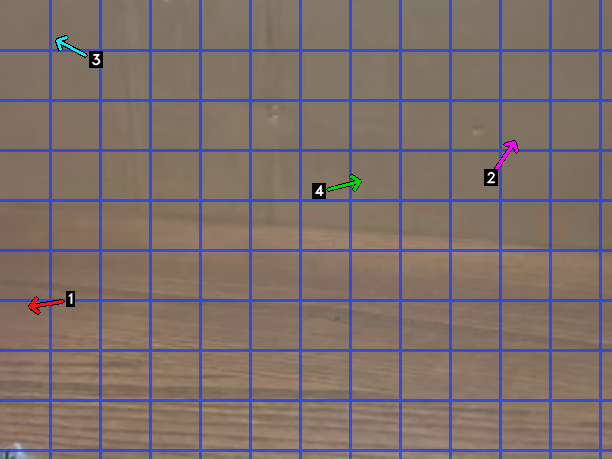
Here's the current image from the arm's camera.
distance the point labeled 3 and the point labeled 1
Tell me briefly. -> It comes to 28.1 centimetres.
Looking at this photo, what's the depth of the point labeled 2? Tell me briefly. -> 57.5 centimetres from the camera.
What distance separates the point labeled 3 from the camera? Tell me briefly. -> The point labeled 3 sits about 64.2 centimetres away.
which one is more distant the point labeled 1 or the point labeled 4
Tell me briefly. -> My answer is the point labeled 4.
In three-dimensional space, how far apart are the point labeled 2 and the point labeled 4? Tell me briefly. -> About 15.0 centimetres.
